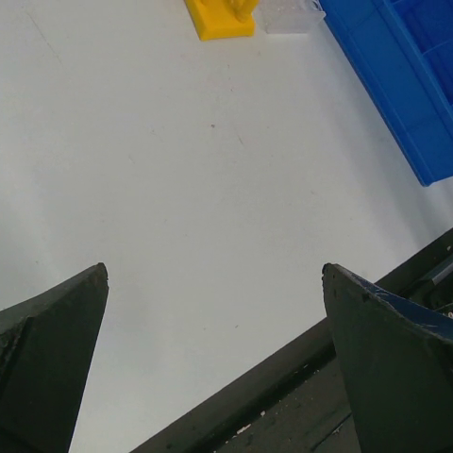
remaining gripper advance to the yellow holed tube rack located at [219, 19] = 38 cm
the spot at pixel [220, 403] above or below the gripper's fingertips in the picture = below
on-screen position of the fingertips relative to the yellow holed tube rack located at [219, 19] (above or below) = below
